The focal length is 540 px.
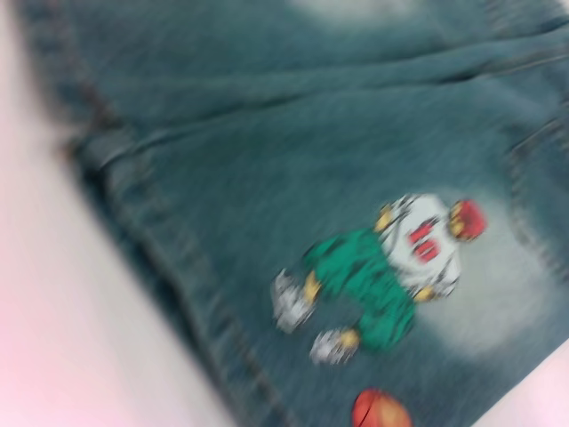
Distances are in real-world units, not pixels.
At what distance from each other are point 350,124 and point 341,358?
0.376 ft

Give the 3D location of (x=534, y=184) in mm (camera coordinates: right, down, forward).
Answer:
(185, -23, 395)

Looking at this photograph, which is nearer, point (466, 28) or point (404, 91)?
point (404, 91)

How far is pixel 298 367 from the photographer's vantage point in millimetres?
222

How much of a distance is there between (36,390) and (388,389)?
148 mm

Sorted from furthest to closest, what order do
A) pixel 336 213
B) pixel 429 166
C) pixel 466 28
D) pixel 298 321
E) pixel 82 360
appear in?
1. pixel 466 28
2. pixel 429 166
3. pixel 336 213
4. pixel 298 321
5. pixel 82 360

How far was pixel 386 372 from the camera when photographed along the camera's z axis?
24.8cm

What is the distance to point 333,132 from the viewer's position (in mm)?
269

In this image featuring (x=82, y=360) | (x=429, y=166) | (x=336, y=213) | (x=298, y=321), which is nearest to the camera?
(x=82, y=360)

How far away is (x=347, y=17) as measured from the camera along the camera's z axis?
326 millimetres

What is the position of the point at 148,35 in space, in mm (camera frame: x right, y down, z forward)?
(-56, -78, 234)

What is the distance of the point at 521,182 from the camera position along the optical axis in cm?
38.4

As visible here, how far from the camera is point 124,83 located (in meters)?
0.22

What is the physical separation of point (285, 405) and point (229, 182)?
0.306 ft

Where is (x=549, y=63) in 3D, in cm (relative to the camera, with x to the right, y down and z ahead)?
(21.2, -12.0, 42.8)

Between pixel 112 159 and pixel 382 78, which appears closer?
pixel 112 159

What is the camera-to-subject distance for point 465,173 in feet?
1.14

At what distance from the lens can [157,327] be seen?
19.4cm

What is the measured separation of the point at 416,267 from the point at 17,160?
0.652ft

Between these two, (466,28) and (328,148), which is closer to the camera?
(328,148)

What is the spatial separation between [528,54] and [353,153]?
205 millimetres

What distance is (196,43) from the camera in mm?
248

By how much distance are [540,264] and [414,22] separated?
18.2 centimetres
